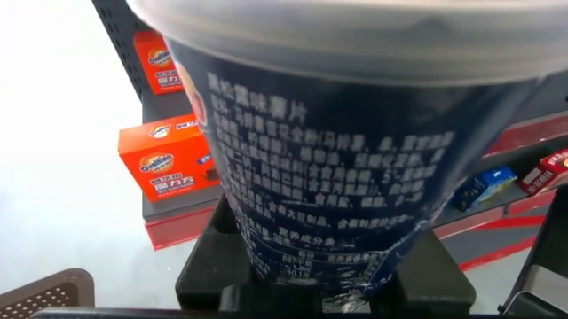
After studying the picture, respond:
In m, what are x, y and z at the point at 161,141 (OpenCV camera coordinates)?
(-0.128, -0.022, 0.306)

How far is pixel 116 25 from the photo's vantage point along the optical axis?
0.425 meters

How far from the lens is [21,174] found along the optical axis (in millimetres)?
1319

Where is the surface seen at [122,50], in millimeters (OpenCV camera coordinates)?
(-256, -178, 456)

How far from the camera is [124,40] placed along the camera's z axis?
442mm

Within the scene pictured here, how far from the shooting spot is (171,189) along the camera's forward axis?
13.95 inches

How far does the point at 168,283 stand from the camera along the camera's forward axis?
42.00 inches

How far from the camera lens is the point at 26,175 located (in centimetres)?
131.3

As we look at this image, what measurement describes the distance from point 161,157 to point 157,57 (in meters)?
0.215

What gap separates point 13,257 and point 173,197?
1.198 metres

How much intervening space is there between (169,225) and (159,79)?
25.1cm

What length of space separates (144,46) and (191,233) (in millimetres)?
286

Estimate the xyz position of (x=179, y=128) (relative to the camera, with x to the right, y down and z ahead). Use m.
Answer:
(-0.113, -0.037, 0.315)

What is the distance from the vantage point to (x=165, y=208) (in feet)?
1.167

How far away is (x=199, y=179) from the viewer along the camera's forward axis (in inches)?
14.19

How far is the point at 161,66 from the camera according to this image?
45.9 centimetres

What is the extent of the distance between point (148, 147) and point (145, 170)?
0.033 meters
